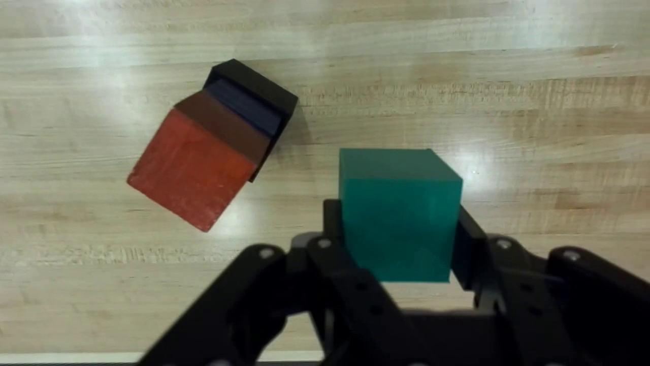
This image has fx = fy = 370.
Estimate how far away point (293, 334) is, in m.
0.443
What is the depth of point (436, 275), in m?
0.155
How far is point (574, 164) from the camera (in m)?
0.357
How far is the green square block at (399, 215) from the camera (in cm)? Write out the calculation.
True span ≈ 4.5 cm
Edge pixels: (342, 215), (458, 216)
Span in pixels = √((458 − 342)² + (216 − 215)²) = 116 px
Depth = focal length × true span / span in pixels = 370 × 4.5 / 116 = 14.4 cm
